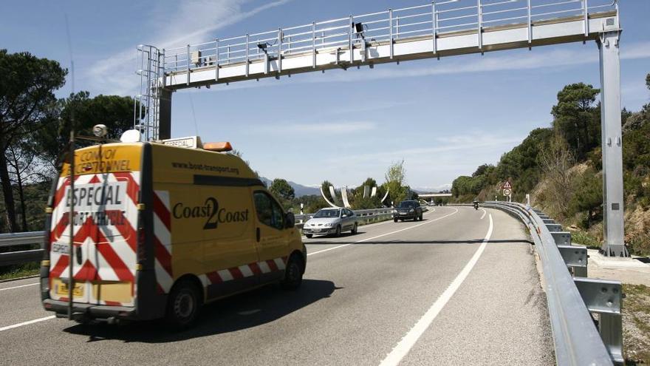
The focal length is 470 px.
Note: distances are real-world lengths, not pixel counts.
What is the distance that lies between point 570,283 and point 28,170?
29.5 metres

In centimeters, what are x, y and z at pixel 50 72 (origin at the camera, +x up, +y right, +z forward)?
(618, -1530, 2608)

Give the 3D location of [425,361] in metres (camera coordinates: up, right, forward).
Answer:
(-1.82, 1.03, 4.78)

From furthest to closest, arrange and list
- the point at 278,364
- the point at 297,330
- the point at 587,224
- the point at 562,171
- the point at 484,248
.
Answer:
the point at 562,171
the point at 587,224
the point at 484,248
the point at 297,330
the point at 278,364

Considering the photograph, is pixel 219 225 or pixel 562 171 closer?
pixel 219 225

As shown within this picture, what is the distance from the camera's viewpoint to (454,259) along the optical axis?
12.4 meters

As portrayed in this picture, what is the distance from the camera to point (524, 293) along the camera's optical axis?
8.00 meters

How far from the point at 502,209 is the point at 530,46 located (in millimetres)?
34020

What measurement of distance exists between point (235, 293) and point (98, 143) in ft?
9.52

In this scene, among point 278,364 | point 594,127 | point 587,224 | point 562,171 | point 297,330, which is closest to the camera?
point 278,364

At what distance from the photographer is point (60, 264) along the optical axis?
20.0ft

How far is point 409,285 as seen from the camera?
8875 mm

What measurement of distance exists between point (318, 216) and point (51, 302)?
17.4 m

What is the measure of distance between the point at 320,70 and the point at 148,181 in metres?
12.8

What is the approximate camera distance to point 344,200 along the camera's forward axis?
5262 centimetres

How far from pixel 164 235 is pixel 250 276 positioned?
6.27 feet

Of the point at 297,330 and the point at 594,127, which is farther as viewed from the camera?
the point at 594,127

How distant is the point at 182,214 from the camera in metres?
6.13

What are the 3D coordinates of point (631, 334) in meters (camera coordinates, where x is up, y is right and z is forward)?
(-1.87, 3.78, 5.78)

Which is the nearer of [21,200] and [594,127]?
[21,200]

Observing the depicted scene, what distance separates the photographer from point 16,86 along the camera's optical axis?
2392cm

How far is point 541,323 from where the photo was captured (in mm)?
6152

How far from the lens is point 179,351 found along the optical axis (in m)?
5.23
